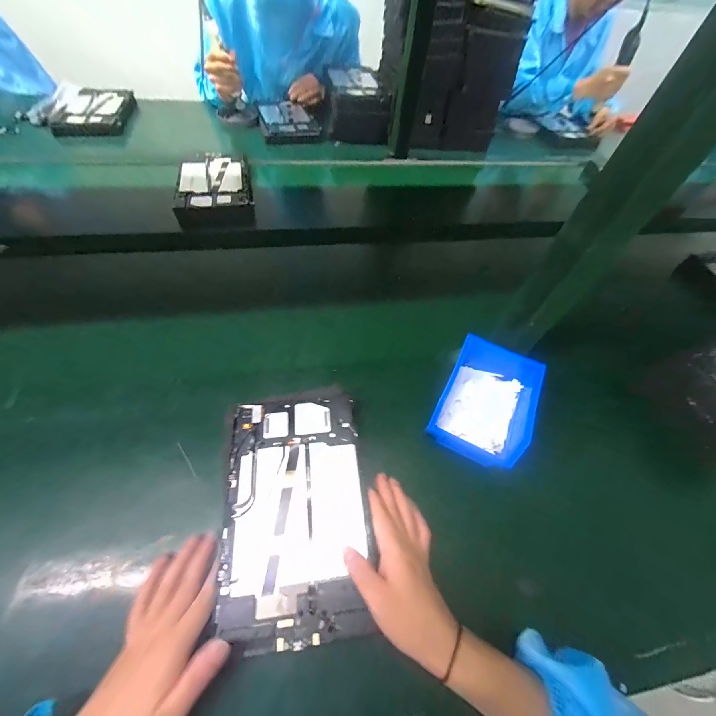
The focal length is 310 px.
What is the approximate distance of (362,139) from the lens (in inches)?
35.31

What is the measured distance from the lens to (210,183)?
0.690 meters

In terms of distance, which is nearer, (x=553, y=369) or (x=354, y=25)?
(x=553, y=369)

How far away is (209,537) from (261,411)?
142 mm

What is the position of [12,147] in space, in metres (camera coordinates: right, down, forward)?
(-0.907, -0.552, 0.810)

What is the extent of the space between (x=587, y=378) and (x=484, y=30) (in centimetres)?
84.8

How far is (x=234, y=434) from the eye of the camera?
373 mm

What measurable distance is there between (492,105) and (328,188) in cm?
58.4

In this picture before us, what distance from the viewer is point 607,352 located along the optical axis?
1.679 ft

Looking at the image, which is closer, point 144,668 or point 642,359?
point 144,668

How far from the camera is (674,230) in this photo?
1.022 meters

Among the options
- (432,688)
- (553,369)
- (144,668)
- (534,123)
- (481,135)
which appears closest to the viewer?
(144,668)

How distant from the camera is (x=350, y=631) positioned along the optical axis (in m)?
0.279

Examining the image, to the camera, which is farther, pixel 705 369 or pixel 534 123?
pixel 534 123

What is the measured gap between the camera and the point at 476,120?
0.883m

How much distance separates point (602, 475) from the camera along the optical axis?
0.459 metres

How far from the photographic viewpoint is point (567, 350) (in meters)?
0.567

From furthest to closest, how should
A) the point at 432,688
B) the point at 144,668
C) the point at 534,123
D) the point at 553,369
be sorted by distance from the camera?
the point at 534,123, the point at 553,369, the point at 432,688, the point at 144,668

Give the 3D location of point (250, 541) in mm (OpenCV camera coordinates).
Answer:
(-110, 187, 315)

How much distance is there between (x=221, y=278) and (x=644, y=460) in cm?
83.5

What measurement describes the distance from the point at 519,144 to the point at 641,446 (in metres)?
1.023

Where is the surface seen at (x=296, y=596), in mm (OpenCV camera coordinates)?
(-58, 224, 291)

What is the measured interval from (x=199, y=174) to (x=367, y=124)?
1.585 feet
